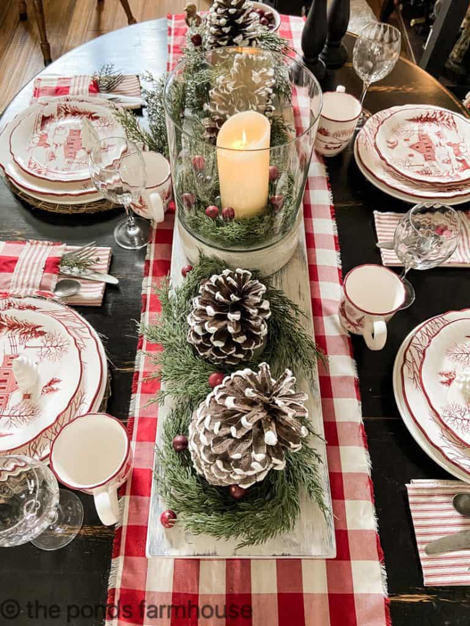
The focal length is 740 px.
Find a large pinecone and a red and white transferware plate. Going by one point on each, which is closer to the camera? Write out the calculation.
Large pinecone: pixel (246, 427), depth: about 83.3 cm
Red and white transferware plate: pixel (59, 139), depth: about 125.0 cm
Comparison: 83.3 < 125.0
Closer: large pinecone
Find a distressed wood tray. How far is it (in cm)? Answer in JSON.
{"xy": [311, 516], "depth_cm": 90.2}
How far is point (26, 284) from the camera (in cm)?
108.3
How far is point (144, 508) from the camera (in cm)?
92.8
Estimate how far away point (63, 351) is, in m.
1.007
